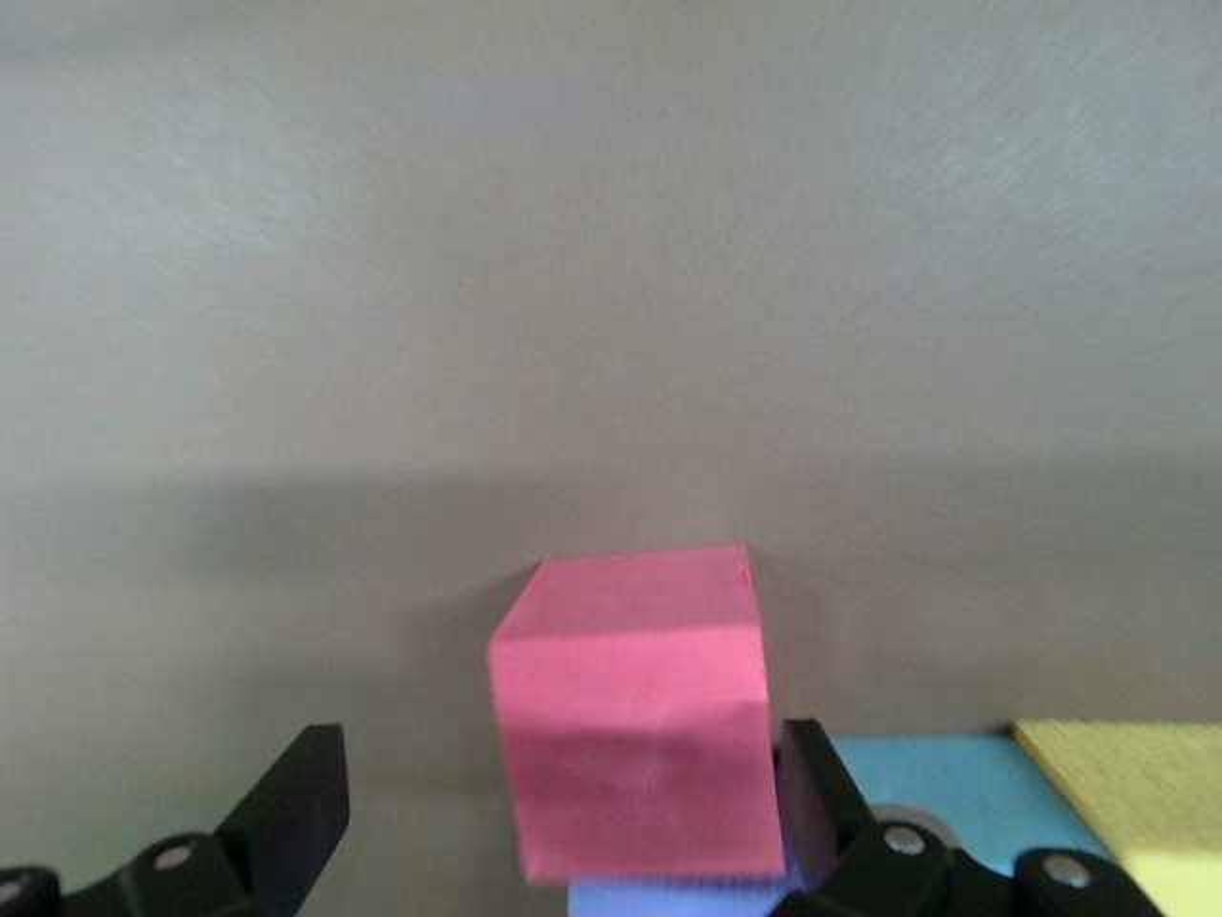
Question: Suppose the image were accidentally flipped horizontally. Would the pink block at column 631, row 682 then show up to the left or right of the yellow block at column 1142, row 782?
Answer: right

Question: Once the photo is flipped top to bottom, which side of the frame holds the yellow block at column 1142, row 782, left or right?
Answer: right

